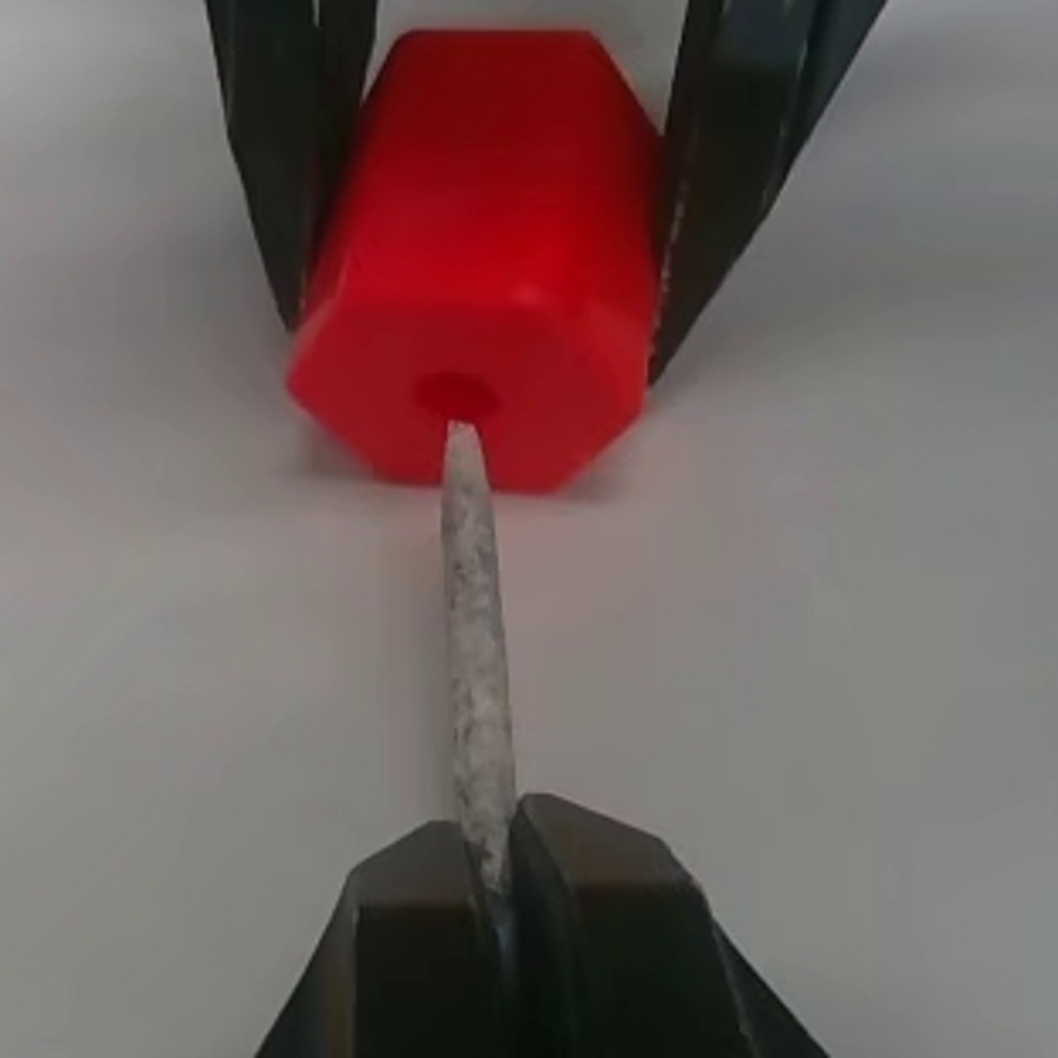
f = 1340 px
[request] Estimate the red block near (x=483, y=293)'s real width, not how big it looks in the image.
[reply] 2.7 cm
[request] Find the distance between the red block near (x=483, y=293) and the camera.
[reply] 10.2 cm
